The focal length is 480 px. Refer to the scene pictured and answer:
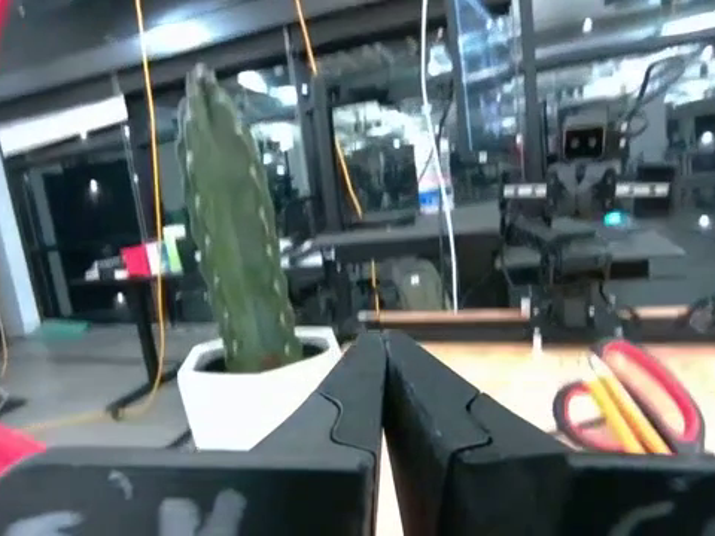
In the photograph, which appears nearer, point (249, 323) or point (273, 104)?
point (249, 323)

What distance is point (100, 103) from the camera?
4.113 meters

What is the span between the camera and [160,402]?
2.783 metres

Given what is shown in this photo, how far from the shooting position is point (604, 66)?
3.496 metres

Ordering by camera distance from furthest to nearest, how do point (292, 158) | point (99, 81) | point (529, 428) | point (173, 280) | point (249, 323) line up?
point (99, 81) → point (292, 158) → point (173, 280) → point (249, 323) → point (529, 428)

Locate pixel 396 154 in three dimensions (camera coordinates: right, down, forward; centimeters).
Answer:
(21.4, -62.6, 267.3)

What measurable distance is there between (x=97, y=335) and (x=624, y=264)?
461.2cm

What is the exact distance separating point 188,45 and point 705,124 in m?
3.894

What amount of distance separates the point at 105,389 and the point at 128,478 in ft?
11.694

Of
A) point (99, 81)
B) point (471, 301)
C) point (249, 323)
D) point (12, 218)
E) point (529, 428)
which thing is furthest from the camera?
point (12, 218)

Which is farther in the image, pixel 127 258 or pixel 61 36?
pixel 61 36

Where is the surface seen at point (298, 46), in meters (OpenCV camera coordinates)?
(-0.457, -1.708, 3.712)

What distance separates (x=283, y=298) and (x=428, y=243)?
75.1 centimetres

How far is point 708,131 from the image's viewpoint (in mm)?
3412

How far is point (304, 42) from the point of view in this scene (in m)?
3.681

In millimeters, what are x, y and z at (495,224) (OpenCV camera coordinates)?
(316, -101, 1126)

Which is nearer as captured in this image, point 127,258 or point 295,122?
point 127,258

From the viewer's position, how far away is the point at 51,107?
4260 millimetres

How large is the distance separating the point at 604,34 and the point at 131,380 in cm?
406.8

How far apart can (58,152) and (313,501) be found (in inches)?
204.39

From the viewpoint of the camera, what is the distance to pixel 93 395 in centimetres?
299.8

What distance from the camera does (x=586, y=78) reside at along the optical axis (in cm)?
353.2

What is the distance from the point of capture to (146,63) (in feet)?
12.960
